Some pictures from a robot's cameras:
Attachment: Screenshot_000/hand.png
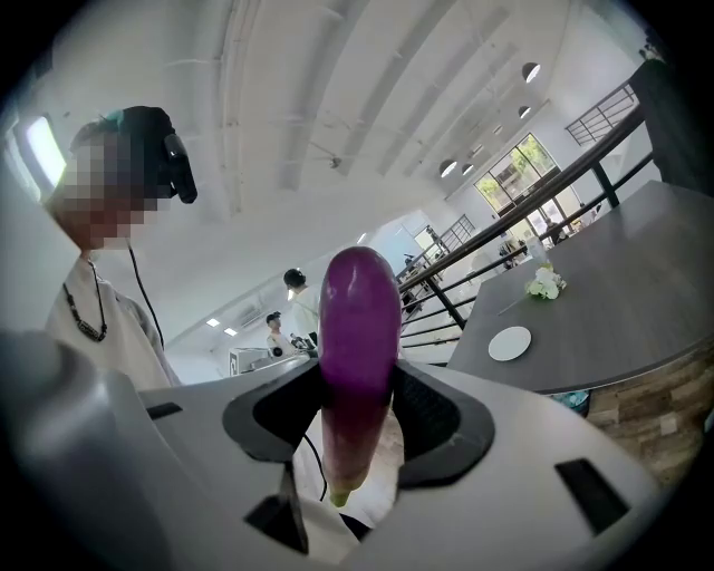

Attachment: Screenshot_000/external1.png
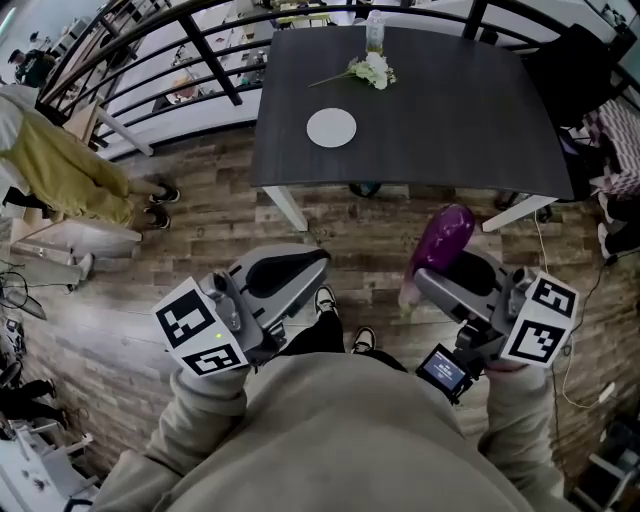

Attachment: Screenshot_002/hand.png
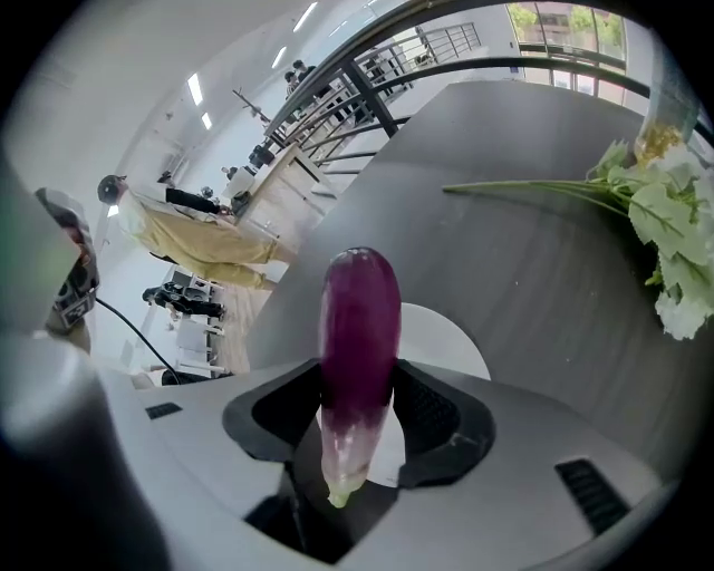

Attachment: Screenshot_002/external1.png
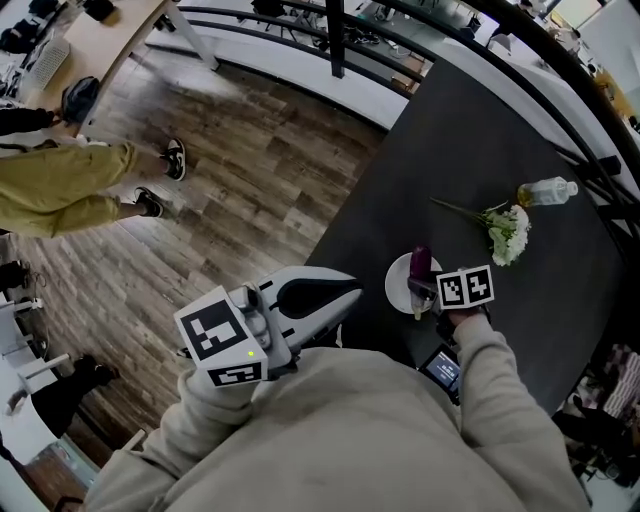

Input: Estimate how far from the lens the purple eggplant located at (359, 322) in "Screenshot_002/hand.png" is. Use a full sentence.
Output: In camera coordinates, the purple eggplant located at (359, 322) in "Screenshot_002/hand.png" has a depth of 3.0 inches.
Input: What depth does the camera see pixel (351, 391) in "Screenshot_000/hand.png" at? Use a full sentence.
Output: The depth of pixel (351, 391) in "Screenshot_000/hand.png" is 3.3 inches.
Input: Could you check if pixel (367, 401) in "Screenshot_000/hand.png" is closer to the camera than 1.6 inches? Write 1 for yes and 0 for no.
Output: 0
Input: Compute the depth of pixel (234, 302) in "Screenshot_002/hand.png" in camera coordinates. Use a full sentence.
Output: The distance between the lens and pixel (234, 302) in "Screenshot_002/hand.png" is 115.9 inches.
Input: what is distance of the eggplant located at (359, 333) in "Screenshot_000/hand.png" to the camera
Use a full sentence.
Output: The camera sees the eggplant located at (359, 333) in "Screenshot_000/hand.png" at a depth of 3.2 inches.
